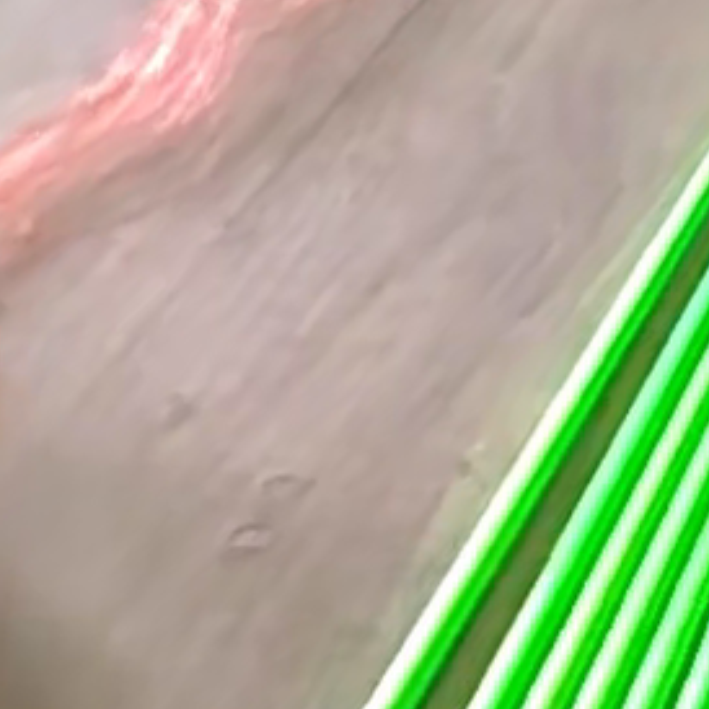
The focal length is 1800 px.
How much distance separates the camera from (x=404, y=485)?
387mm

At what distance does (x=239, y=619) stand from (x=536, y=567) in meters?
0.062

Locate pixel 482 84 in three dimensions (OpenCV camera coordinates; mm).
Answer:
(35, -73, 485)

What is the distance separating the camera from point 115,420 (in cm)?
39.0

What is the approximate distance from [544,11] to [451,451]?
0.174 meters

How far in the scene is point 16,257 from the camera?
424 mm

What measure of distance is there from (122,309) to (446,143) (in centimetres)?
10.1

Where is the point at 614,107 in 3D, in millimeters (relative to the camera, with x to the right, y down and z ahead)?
(71, -68, 493)

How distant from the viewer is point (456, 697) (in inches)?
13.78

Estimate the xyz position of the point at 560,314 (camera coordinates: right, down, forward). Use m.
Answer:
(0.049, -0.010, 0.428)

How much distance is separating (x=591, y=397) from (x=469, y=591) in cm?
6.4

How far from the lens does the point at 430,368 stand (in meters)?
0.407

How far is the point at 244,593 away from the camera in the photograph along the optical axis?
0.366 metres

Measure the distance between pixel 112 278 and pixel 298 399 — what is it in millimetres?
58

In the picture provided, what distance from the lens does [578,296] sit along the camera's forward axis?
17.08 inches

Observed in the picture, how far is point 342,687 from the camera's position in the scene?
13.98 inches

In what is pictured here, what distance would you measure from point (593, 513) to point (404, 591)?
45 millimetres

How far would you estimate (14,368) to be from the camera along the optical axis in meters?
0.400
